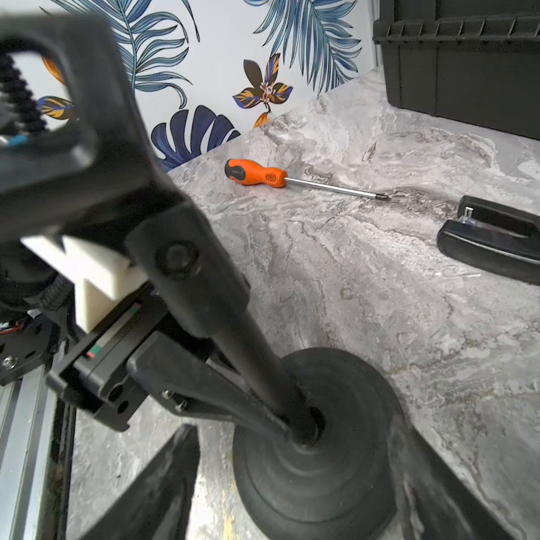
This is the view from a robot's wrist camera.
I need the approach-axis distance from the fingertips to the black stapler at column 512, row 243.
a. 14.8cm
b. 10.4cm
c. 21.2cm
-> a
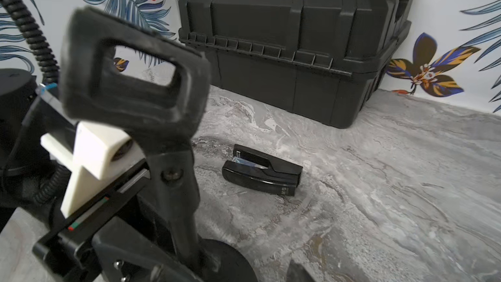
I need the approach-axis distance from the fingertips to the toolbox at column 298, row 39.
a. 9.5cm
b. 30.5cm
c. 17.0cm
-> b
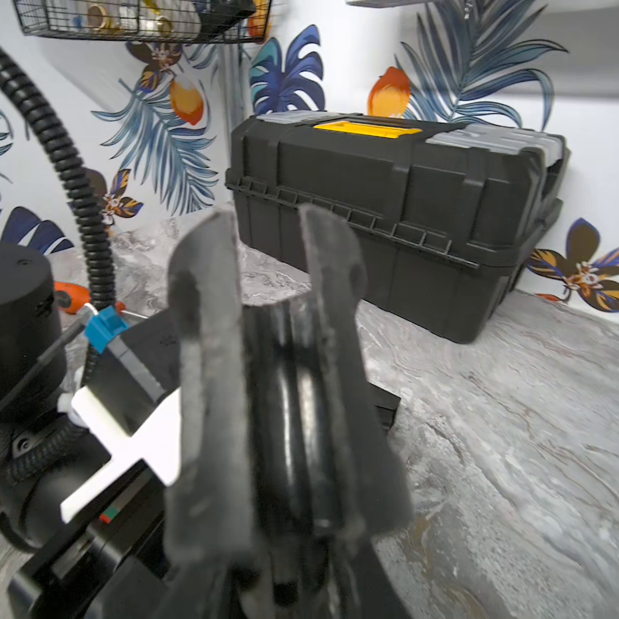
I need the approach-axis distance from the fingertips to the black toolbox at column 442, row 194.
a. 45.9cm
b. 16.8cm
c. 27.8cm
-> c
